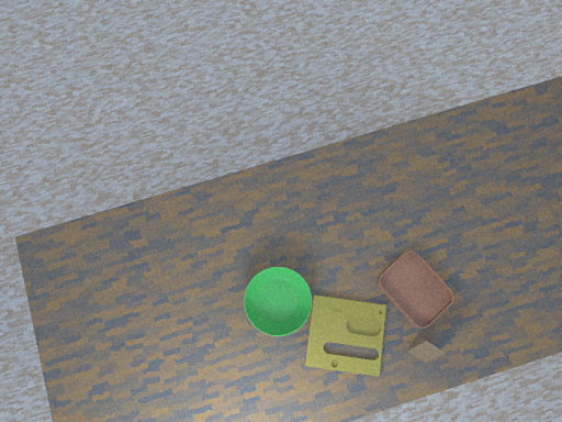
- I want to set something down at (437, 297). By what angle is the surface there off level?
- 0°
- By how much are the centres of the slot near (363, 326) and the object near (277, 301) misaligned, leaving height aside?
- 8 in
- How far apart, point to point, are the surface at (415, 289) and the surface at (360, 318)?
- 6 in
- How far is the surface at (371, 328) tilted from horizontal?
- 1°
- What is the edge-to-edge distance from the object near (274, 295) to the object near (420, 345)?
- 10 in
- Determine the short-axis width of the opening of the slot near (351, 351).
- 1 in
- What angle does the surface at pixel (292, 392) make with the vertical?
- 90°
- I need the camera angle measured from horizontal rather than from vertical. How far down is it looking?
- 81°
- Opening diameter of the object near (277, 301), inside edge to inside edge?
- 6 in
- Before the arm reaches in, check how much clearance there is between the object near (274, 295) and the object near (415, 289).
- 7 in
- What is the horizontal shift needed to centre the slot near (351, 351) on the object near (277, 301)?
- 8 in
